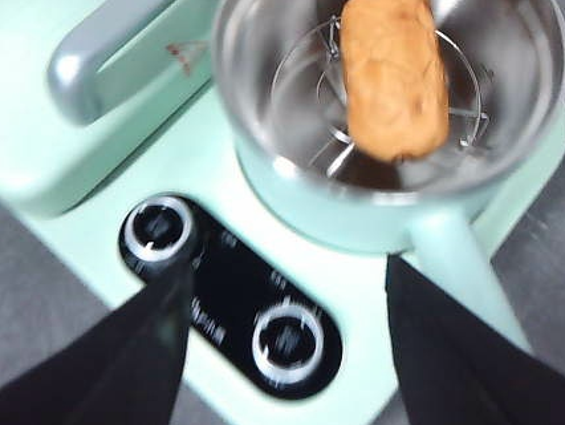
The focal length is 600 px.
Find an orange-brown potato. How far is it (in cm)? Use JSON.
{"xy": [394, 68], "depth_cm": 26.2}
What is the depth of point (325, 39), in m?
0.305
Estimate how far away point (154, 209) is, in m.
0.297
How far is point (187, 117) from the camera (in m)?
0.342
